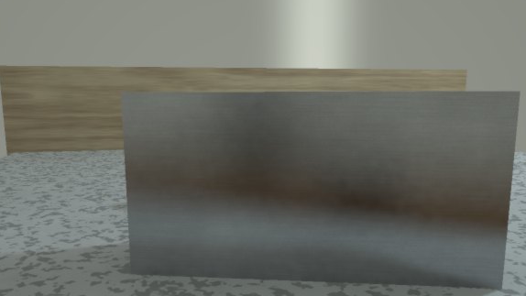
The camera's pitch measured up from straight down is 84 degrees.
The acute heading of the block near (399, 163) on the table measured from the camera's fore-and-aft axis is 84 degrees.
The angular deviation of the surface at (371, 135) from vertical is 0 degrees.
